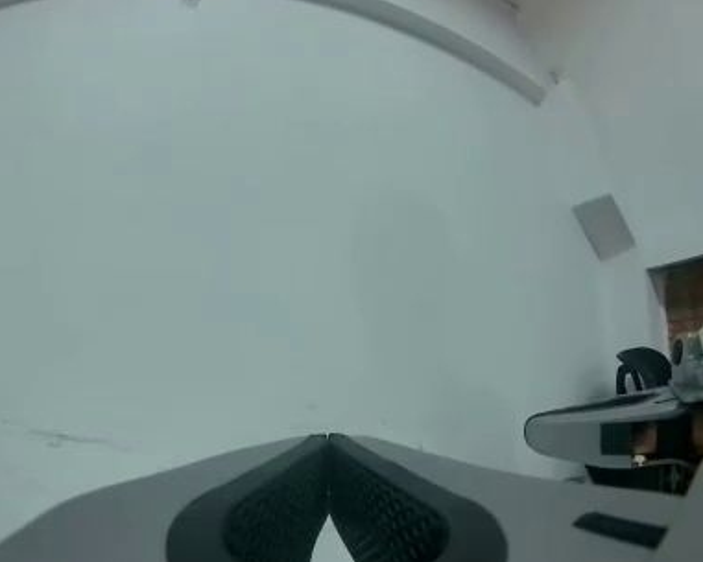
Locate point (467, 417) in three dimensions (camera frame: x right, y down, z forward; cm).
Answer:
(23.1, 26.4, 49.6)

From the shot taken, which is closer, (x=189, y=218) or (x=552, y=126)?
(x=189, y=218)

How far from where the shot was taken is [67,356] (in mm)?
267

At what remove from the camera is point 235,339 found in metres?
0.370

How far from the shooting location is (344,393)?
414 mm

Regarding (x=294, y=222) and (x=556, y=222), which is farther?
(x=556, y=222)

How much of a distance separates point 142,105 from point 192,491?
0.601m

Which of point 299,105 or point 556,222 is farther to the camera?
point 556,222

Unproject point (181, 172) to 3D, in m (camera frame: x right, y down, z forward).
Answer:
(-0.270, -0.180, 0.389)

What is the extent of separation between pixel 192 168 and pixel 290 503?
0.479m

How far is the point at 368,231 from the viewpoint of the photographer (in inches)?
19.53

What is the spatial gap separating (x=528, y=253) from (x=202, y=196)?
2.479 feet

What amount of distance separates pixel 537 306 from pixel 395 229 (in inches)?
17.38

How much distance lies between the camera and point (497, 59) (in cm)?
81.9

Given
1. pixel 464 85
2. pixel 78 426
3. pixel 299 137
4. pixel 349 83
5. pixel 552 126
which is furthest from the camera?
pixel 552 126

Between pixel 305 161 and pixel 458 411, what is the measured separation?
0.548 m

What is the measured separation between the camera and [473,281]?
572 millimetres

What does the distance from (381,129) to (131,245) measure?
20.80 inches

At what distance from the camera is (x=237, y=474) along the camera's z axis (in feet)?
0.216

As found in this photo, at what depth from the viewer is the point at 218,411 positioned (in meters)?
0.337

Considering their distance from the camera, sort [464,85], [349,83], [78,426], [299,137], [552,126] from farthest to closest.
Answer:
[552,126] > [464,85] > [349,83] > [299,137] > [78,426]

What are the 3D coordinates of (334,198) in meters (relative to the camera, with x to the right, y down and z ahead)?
(-0.028, -0.148, 0.485)

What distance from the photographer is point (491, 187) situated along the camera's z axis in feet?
2.219
